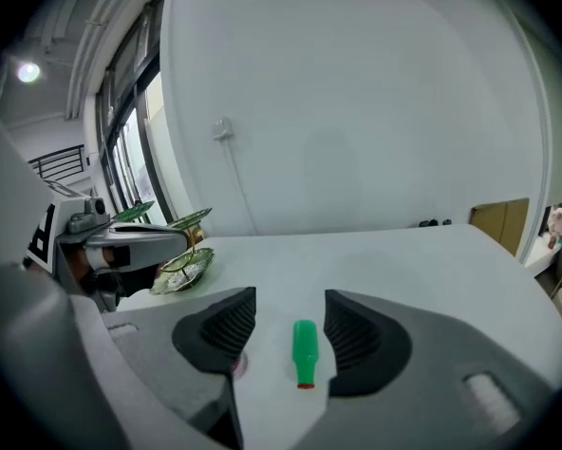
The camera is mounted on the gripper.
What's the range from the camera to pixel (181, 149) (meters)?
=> About 0.634 metres.
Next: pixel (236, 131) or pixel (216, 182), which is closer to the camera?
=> Pixel (236, 131).
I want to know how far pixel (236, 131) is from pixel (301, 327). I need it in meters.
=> About 0.686 metres.
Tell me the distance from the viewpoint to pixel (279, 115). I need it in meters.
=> About 0.457 metres.
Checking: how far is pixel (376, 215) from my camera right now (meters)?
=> About 0.497 metres.
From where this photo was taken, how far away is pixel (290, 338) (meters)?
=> About 0.197 metres.
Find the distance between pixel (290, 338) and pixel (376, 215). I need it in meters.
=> About 0.517 metres.
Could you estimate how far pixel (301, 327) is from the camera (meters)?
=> About 0.176 metres.
